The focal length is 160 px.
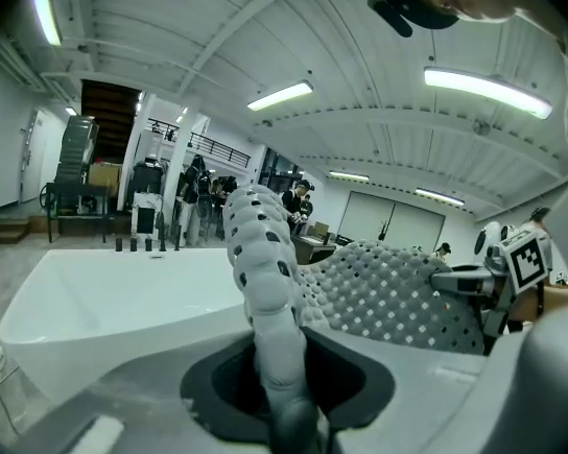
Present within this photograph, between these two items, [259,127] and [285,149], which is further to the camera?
[285,149]

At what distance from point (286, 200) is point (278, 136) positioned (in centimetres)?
232.2

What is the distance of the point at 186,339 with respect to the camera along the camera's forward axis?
1.471 feet

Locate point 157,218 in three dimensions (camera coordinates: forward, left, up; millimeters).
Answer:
(2159, 2051, 189)

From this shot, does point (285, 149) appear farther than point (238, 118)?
Yes

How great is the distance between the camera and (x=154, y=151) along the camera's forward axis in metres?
3.22

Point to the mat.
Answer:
(401, 295)

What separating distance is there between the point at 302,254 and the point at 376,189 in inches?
177.29

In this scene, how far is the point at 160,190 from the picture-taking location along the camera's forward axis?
2692mm

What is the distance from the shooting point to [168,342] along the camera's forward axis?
0.40 meters

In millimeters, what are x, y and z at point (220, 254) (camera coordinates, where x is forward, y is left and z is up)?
(1228, 521, -217)

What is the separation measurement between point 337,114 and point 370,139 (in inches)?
35.78

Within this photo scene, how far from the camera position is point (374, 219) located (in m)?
4.97

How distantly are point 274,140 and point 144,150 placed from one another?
3271mm

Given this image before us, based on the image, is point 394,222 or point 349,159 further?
point 394,222

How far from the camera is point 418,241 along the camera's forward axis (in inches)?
162.99

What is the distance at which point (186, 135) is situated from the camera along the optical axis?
8.318 ft

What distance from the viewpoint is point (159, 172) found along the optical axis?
255.6 centimetres
